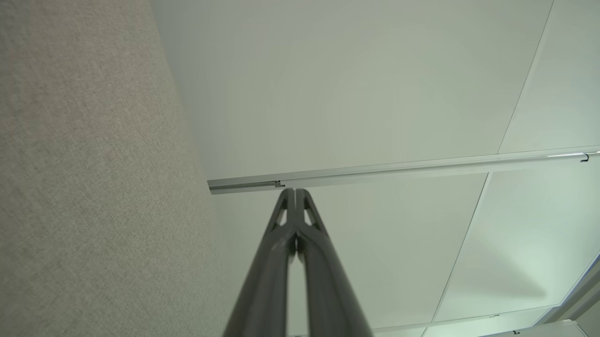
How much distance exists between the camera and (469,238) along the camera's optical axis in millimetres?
814

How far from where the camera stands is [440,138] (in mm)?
619

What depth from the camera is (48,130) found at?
14.6 cm

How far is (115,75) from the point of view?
8.50 inches

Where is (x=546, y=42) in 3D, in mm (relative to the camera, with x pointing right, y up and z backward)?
(594, 291, -511)

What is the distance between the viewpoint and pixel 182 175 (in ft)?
1.10

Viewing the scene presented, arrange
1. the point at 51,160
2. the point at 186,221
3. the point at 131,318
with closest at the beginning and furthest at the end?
the point at 51,160 < the point at 131,318 < the point at 186,221

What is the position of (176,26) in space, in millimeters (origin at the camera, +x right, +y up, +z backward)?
(-266, 300, -491)

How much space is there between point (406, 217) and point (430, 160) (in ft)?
0.70

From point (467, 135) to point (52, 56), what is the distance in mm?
787

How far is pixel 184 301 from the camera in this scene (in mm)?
296

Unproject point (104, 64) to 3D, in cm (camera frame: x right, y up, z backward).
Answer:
(-17.7, 9.1, -20.2)

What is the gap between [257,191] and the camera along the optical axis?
67.9 centimetres

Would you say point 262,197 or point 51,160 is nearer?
point 51,160

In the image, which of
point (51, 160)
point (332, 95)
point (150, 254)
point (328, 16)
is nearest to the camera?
point (51, 160)

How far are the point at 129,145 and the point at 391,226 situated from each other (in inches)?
30.05

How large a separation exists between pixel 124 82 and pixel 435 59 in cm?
59.4

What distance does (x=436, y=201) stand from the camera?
28.61 inches

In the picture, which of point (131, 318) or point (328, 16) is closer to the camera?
point (131, 318)

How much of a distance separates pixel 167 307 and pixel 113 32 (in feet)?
0.98

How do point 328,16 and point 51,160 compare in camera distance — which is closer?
point 51,160

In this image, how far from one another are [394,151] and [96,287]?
2.098ft

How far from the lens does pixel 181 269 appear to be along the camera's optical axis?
0.29 meters
